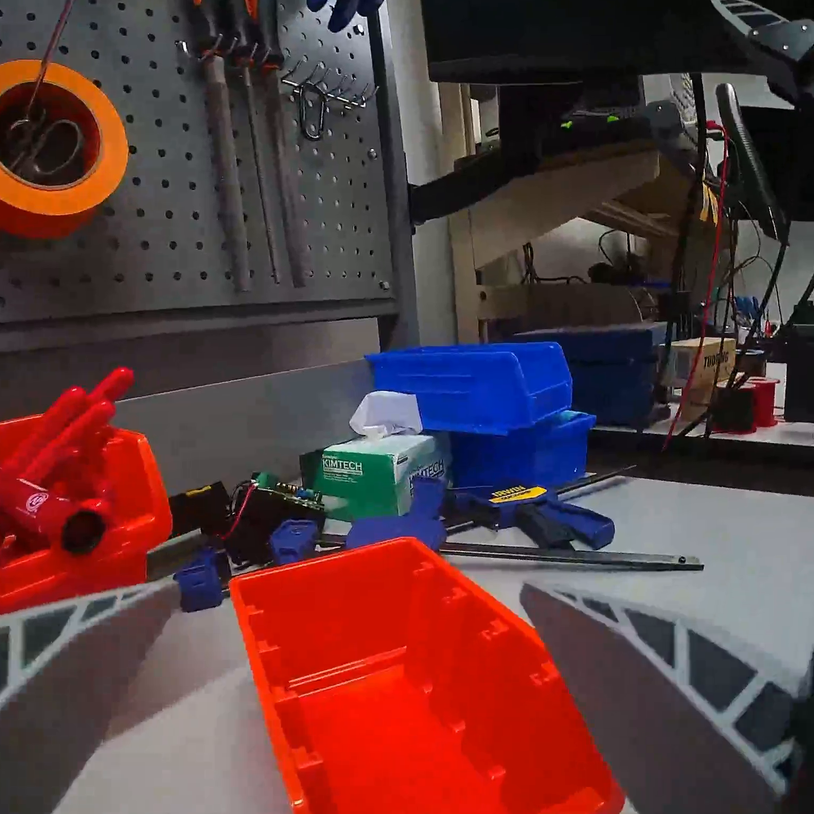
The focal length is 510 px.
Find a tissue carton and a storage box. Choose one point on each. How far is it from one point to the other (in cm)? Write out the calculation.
Tissue carton: pixel (376, 473), depth ~ 48.2 cm
Storage box: pixel (411, 746), depth ~ 23.1 cm
Difference across the image ~ 11.6 cm
Depth difference = 48.2 - 23.1 = 25.1 cm
Distance = sqrt(difference across the image**2 + depth difference**2) = sqrt(11.6**2 + 25.1**2) = 27.7 cm
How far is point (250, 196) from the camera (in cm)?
45.9
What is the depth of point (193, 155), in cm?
41.5
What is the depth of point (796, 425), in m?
0.651
